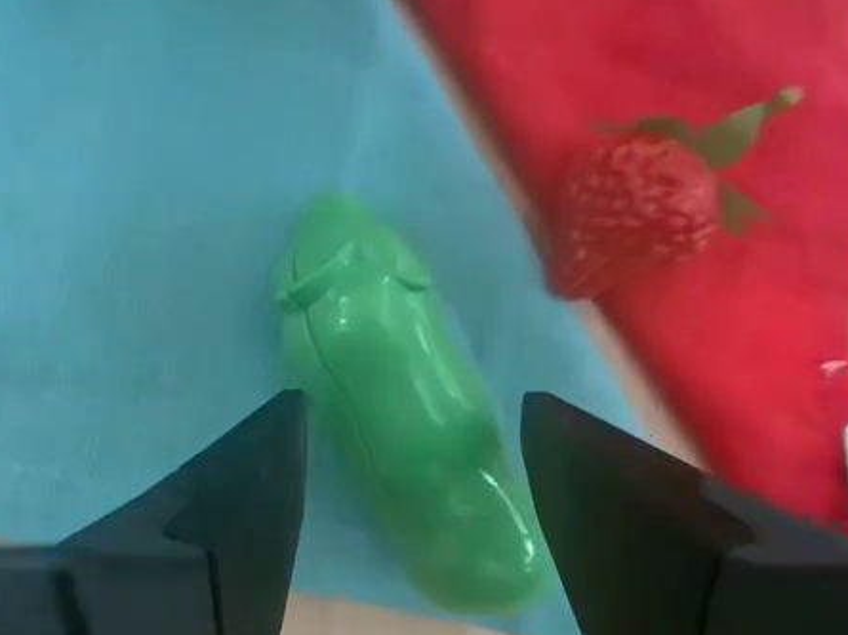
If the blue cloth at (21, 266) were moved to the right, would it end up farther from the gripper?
No
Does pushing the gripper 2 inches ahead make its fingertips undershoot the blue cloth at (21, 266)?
No
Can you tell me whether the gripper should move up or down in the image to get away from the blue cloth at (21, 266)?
Down
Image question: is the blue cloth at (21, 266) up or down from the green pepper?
Up
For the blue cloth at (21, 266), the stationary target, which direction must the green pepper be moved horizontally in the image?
Left
